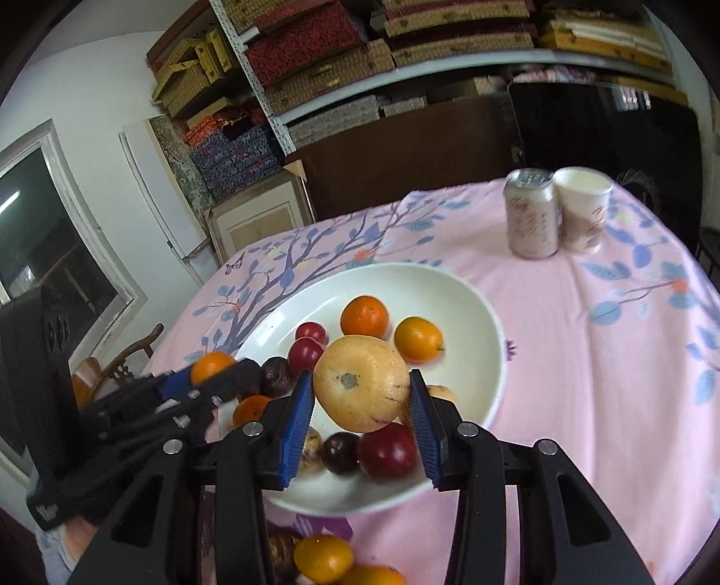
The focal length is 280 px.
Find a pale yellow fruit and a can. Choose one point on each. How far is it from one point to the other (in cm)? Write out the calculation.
Pale yellow fruit: at (361, 378), depth ~ 10.5 cm
Can: at (531, 204), depth ~ 23.0 cm
Gap across the image ~ 21.8 cm
Depth gap = 23.0 - 10.5 = 12.5 cm
Distance = sqrt(gap across the image**2 + depth gap**2) = sqrt(21.8**2 + 12.5**2) = 25.1 cm
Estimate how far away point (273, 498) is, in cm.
14.5
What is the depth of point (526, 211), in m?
0.239
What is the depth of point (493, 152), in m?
0.813
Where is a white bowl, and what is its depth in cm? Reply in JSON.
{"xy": [471, 366], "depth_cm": 19.7}
